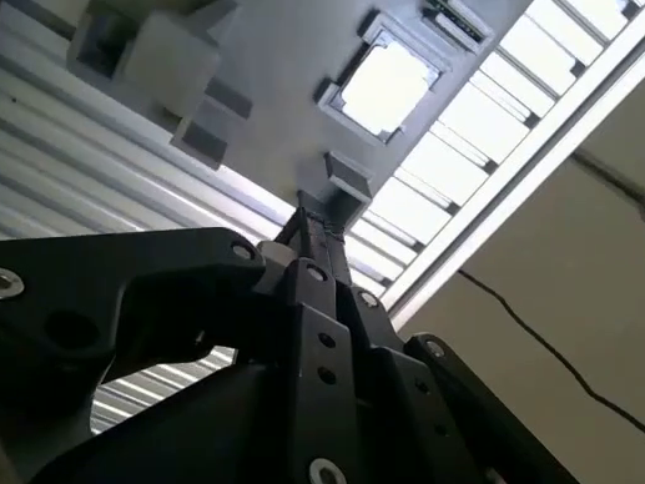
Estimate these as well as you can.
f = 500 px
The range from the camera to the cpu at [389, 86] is thirty-one centimetres.
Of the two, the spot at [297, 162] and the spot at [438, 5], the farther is the spot at [297, 162].
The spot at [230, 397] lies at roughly eight centimetres from the camera.
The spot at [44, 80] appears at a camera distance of thirty-one centimetres.
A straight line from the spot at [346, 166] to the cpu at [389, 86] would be six centimetres long.
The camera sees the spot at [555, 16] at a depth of thirty-one centimetres.
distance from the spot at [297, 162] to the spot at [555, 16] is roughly eighteen centimetres
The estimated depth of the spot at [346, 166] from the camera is thirty-four centimetres.
